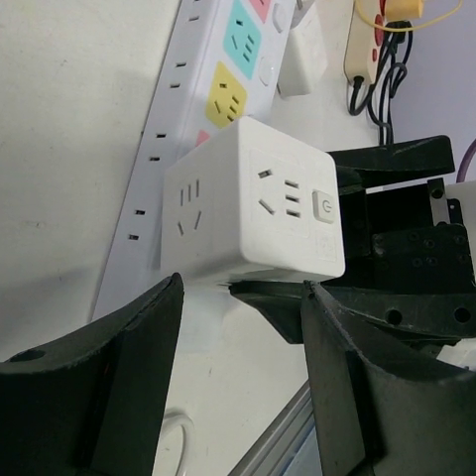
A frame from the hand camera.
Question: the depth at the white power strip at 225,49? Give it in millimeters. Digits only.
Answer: 220

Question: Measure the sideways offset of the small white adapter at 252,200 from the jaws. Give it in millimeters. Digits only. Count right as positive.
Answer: 4

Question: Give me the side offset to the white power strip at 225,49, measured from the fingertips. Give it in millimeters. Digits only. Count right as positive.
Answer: -14

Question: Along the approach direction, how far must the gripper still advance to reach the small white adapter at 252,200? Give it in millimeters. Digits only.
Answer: 20

